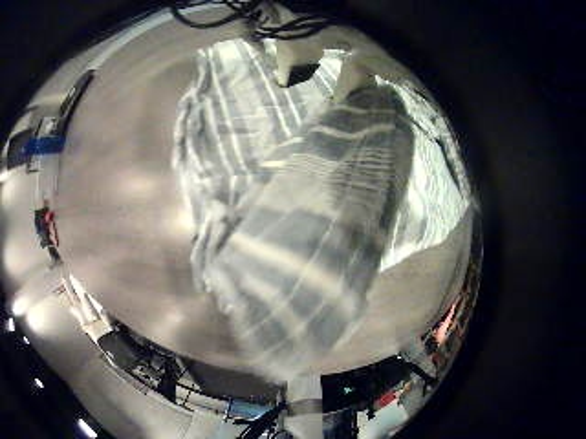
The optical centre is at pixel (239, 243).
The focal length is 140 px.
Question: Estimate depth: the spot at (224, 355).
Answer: 0.197 m

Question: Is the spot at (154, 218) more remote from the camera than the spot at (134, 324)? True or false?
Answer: False

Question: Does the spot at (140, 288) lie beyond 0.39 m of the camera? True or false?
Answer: False

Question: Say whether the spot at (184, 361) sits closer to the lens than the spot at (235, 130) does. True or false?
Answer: False

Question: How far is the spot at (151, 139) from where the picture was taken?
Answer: 0.117 m

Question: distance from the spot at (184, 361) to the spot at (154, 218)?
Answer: 2.517 m

